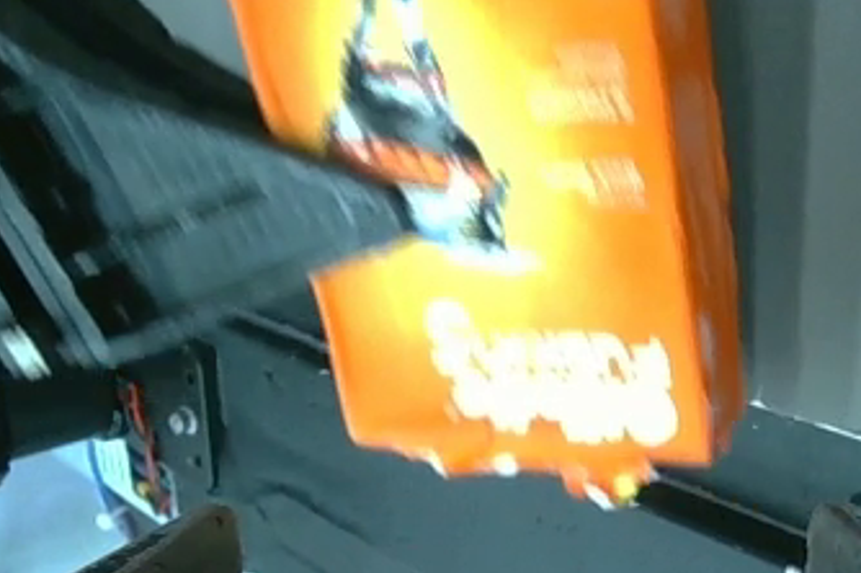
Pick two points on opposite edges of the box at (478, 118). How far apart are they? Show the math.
Physical size ~ 9.8 cm
Opposite edges: (293, 141), (713, 90)
Size in pixels = sqrt((713 - 293)**2 + (141 - 90)**2) = 423 px
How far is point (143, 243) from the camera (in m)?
0.240
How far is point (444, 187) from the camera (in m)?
0.226
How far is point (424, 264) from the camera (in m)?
0.239
